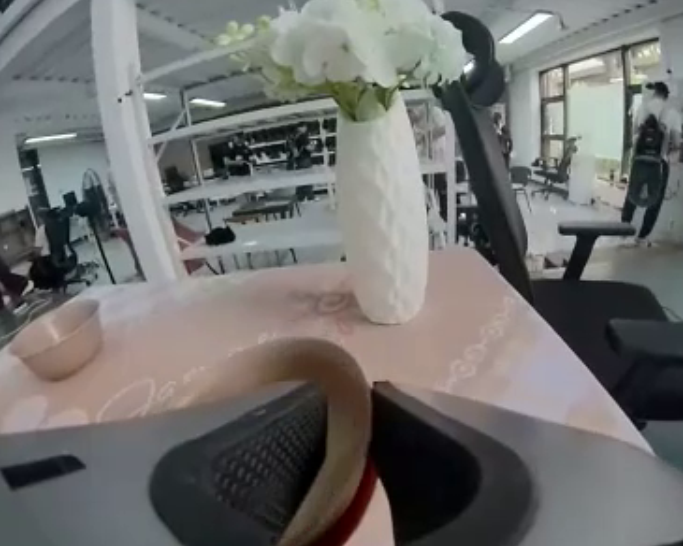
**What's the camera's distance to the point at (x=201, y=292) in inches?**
15

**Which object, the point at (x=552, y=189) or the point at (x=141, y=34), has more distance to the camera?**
point at (x=552, y=189)

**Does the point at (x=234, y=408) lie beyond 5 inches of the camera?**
No.

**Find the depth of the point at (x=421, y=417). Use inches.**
3

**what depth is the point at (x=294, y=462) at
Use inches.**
3

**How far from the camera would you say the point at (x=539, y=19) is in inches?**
77

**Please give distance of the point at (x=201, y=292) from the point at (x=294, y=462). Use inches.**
14

